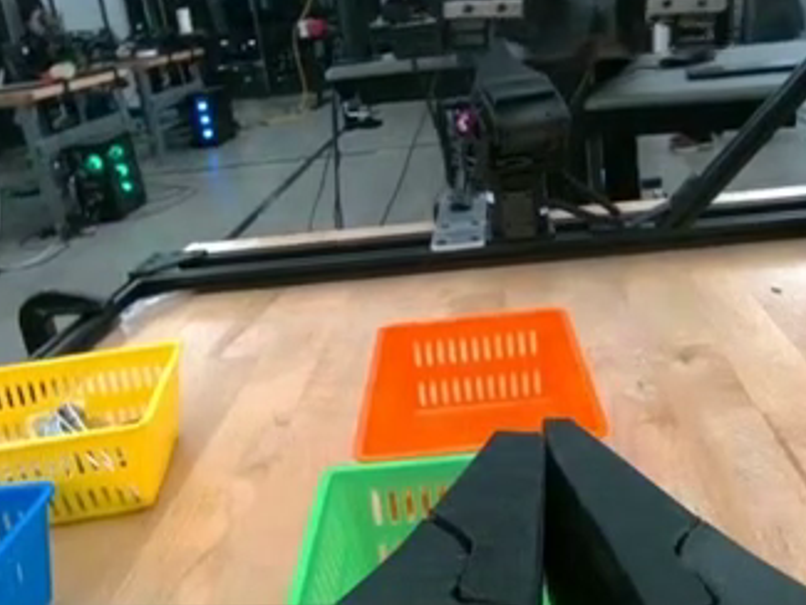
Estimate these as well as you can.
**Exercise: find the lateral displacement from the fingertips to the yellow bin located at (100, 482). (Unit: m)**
0.201 m left.

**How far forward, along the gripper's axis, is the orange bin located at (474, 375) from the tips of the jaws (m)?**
0.349 m.

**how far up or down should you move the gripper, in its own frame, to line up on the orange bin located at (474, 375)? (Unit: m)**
0.151 m down.

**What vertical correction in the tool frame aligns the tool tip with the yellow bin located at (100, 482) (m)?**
0.174 m down.

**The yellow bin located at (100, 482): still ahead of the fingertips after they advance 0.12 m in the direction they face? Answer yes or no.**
Yes.

